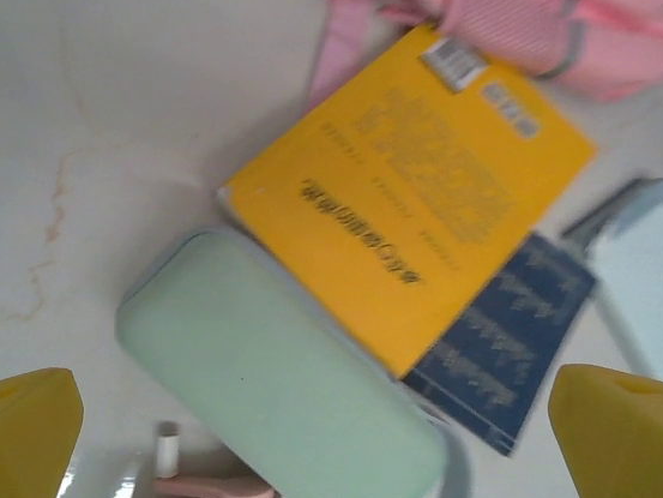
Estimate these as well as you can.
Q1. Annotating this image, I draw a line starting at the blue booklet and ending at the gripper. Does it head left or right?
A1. Left.

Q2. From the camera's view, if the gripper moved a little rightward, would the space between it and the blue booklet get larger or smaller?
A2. Smaller.

